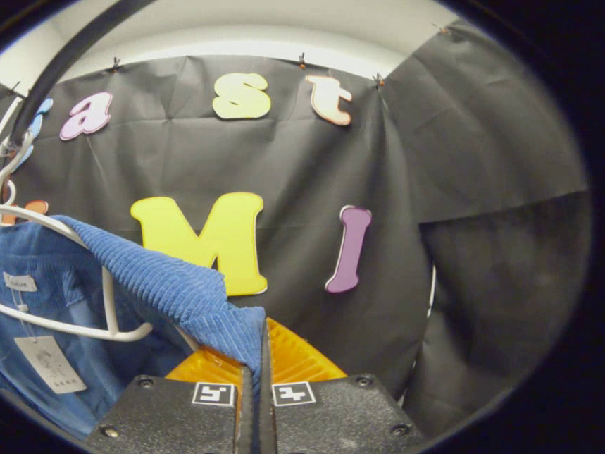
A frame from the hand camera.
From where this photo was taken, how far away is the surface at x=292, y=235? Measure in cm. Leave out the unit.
60.4
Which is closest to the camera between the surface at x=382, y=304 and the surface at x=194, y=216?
surface at x=194, y=216
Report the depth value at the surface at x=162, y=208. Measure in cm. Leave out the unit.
47.5
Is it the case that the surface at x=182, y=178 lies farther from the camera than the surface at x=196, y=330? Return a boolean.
True
